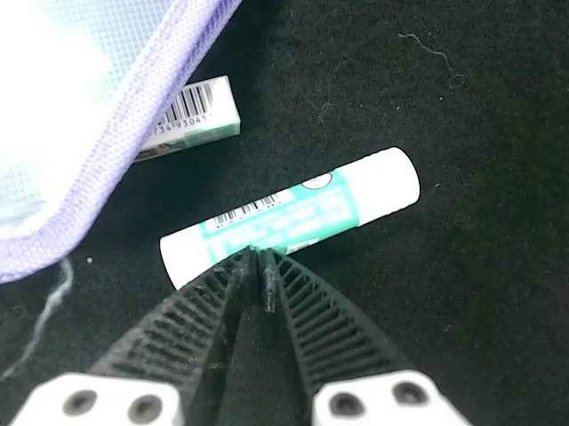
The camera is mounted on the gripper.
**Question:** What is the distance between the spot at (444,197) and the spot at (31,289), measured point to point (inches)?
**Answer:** approx 6.1 inches

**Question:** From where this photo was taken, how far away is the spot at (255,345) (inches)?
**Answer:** I'd estimate 6.0 inches.

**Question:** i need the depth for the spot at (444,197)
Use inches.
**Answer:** It's about 6.2 inches away.

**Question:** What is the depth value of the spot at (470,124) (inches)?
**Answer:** About 6.3 inches from the camera.

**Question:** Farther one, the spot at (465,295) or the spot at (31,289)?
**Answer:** The spot at (465,295) is more distant.

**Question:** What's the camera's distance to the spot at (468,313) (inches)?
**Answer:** 6.6 inches from the camera.

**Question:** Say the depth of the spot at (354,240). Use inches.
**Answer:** Looks like 6.2 inches.

